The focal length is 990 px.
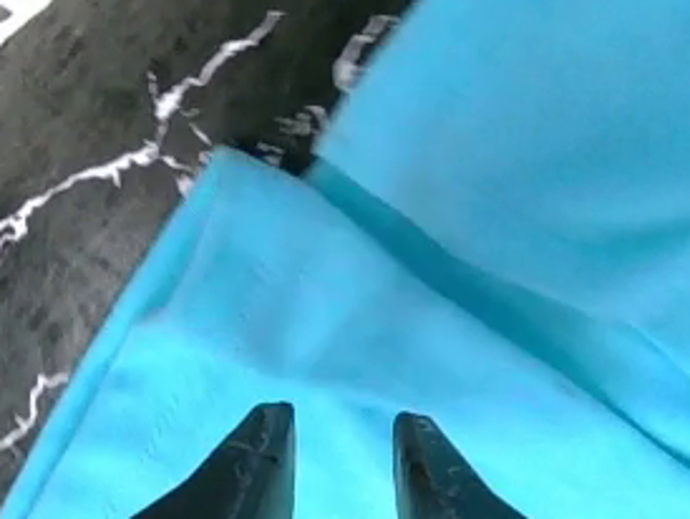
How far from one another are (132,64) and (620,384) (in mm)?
97

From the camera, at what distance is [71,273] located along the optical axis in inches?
6.64

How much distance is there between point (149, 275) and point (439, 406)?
0.177 feet

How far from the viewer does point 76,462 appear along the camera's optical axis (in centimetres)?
17.7

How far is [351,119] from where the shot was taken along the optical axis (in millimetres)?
157

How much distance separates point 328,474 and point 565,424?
0.043 m

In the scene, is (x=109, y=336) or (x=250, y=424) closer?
(x=250, y=424)

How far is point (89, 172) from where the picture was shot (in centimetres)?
16.3

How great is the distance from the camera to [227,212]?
0.523 feet

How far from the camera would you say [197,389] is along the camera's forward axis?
0.169m

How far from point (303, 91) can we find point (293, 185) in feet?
0.048

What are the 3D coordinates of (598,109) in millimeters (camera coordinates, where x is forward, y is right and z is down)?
(156, 40, -23)

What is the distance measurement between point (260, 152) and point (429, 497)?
0.071 metres

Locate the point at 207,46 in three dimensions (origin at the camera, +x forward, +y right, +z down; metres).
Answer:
(0.155, -0.021, -0.033)

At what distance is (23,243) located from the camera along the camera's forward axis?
0.167 m

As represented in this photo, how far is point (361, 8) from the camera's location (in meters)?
0.153

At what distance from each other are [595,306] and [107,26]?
0.091 meters

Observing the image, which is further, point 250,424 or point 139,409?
point 139,409

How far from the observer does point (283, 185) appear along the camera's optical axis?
0.159m

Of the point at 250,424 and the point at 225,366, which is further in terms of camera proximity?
the point at 225,366

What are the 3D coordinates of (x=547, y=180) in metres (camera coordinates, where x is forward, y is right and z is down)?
(0.159, 0.033, -0.013)
